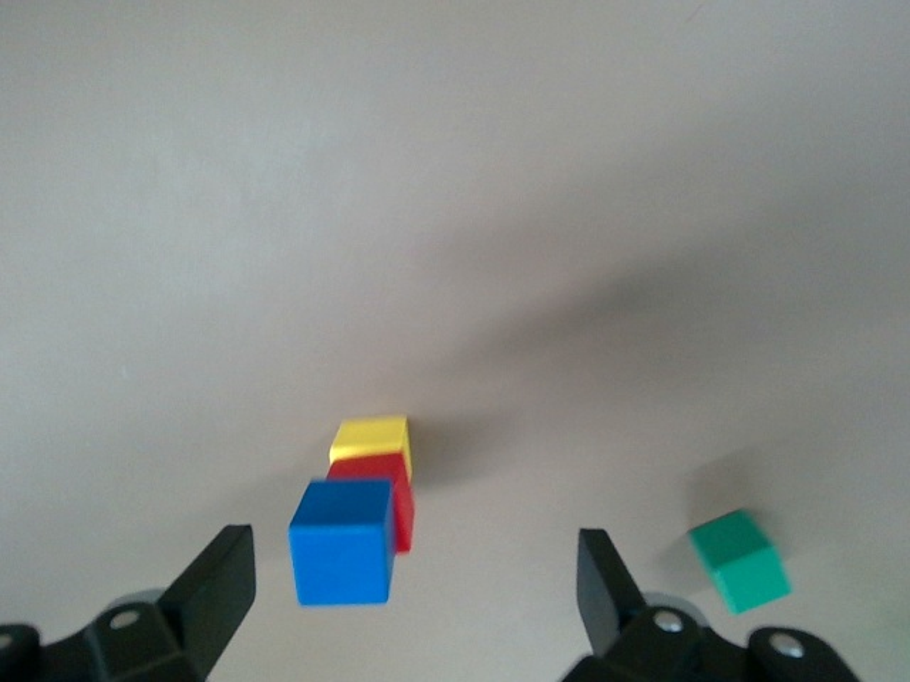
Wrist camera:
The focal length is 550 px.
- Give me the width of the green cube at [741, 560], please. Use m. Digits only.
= 0.052
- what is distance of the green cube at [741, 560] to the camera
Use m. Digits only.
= 0.412
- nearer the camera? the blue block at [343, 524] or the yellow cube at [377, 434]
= blue block
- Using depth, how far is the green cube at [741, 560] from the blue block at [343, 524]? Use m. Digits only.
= 0.311
